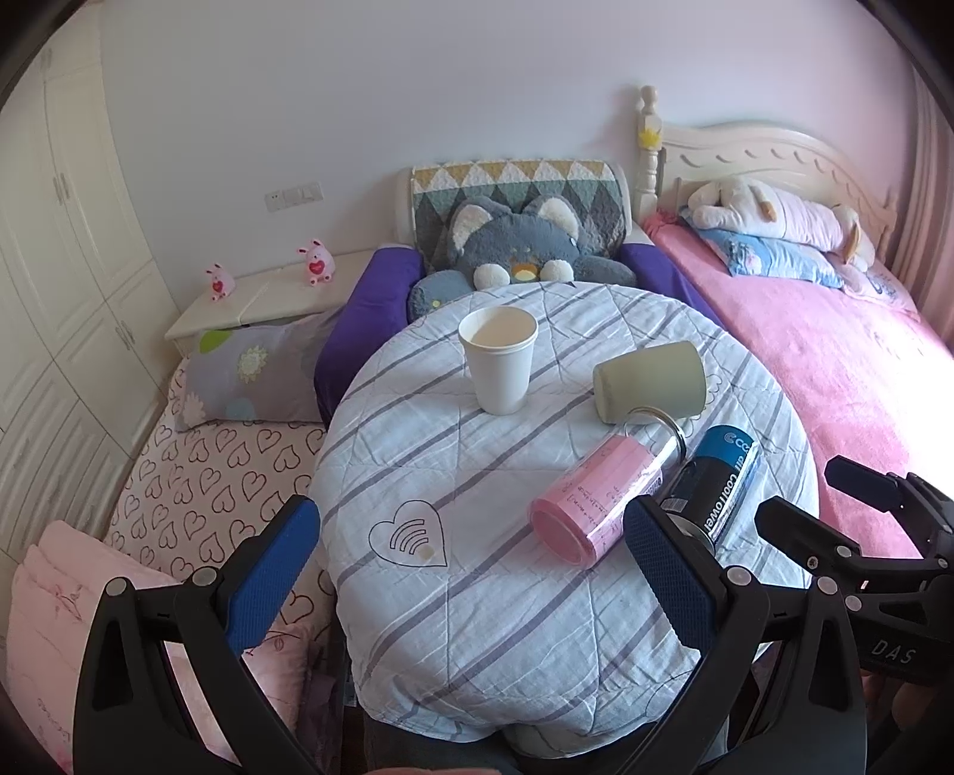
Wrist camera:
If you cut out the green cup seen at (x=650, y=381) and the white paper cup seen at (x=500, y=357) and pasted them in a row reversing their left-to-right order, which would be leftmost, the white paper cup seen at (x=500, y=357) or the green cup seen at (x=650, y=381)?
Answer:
the green cup
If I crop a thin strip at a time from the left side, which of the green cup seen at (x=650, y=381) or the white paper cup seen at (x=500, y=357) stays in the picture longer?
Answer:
the green cup
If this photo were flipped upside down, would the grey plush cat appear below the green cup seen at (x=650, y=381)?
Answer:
yes
